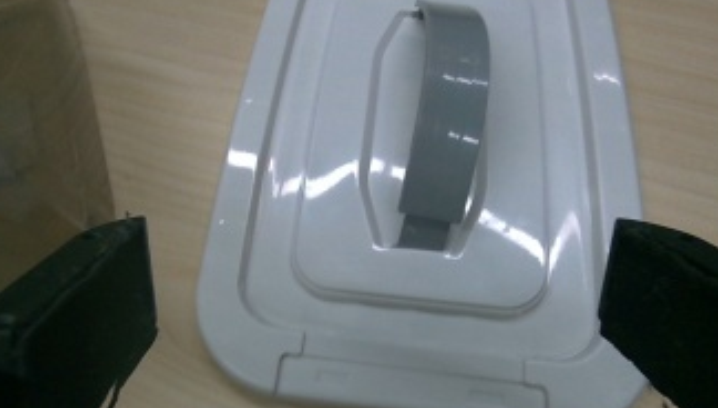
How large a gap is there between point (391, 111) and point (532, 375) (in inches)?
4.84

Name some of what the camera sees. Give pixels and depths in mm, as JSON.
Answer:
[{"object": "grey handle", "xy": [444, 125], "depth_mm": 177}]

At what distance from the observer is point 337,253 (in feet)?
0.626

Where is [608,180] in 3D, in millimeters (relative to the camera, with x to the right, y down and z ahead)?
(101, -10, 202)

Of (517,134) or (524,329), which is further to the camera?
(517,134)

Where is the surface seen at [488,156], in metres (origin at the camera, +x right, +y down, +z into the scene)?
(0.056, -0.021, 0.211)

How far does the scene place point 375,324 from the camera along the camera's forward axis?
18.3cm

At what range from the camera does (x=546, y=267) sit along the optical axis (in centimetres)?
18.9

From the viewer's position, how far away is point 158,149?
0.225 metres

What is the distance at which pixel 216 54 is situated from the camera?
0.248 meters

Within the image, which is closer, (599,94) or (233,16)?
(599,94)

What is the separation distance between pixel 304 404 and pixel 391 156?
0.107m

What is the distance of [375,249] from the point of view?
19.1 cm

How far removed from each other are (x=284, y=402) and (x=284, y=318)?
0.030 m

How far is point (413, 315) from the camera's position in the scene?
0.184m

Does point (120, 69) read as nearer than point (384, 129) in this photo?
No

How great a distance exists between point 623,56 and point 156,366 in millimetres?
252

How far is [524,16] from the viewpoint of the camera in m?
0.245
